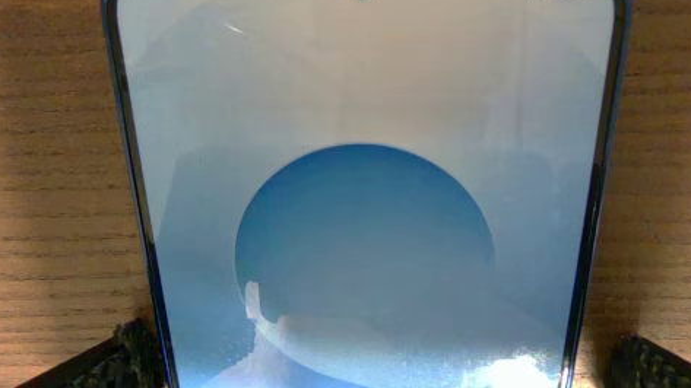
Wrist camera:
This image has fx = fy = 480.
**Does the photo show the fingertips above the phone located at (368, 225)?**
No.

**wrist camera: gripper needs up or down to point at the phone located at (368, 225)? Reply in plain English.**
Nudge it up.

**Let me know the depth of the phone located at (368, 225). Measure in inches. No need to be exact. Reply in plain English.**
Depth: 3 inches.

